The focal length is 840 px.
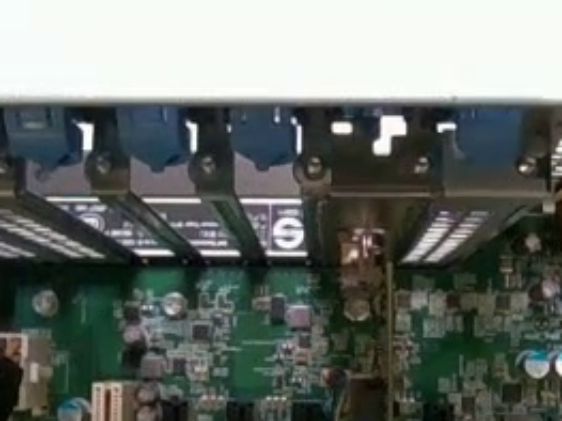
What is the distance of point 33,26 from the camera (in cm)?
12.7

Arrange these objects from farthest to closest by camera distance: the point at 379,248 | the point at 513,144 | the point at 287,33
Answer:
the point at 379,248 > the point at 513,144 > the point at 287,33

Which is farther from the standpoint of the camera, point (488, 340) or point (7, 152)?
point (488, 340)

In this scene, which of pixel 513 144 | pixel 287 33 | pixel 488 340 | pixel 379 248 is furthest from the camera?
pixel 488 340

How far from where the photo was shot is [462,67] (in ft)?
0.404

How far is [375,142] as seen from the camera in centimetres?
16.5

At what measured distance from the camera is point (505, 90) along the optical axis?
122 millimetres

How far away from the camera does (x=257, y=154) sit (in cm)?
15.6

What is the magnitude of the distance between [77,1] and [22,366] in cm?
14.8

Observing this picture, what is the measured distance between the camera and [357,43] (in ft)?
0.408

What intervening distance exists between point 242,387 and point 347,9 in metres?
0.166

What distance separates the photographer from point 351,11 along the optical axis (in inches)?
4.93

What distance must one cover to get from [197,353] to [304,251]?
0.048 metres

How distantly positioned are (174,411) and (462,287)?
0.100m

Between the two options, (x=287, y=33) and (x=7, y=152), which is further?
(x=7, y=152)

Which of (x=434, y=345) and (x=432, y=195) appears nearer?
(x=432, y=195)

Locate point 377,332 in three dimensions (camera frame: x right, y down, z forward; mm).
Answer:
(31, 39, 266)

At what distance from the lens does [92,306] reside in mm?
273

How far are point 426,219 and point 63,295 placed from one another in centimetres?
13.9

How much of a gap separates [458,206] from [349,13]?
5.9 cm

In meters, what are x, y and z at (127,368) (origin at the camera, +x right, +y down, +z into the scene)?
(-0.049, 0.051, 0.268)

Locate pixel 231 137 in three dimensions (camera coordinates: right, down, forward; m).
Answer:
(-0.009, -0.013, 0.154)

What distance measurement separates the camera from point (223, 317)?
270 mm
